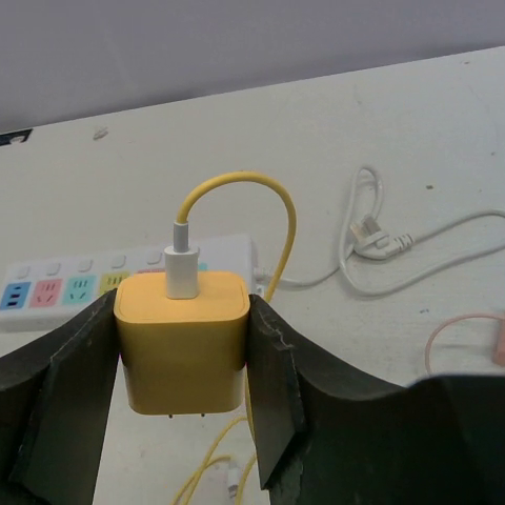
Operator: Toward the yellow plug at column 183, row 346: must the white power strip shift left or right in the frame?
A. right
B. left
Robot: A. right
Operator: to bring the yellow plug to the white power strip, closer to camera or farther from camera?
A. farther
B. closer
Robot: A. farther
Operator: In terms of width, is the yellow plug larger than 0.9 inches?
A. No
B. Yes
Robot: B. Yes
